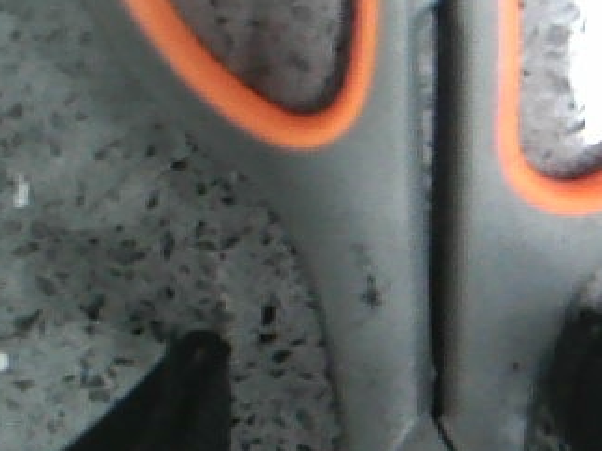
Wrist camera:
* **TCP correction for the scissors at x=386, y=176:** left: 0.2 centimetres; up: 2.8 centimetres
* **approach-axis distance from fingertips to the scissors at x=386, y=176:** 0.5 centimetres
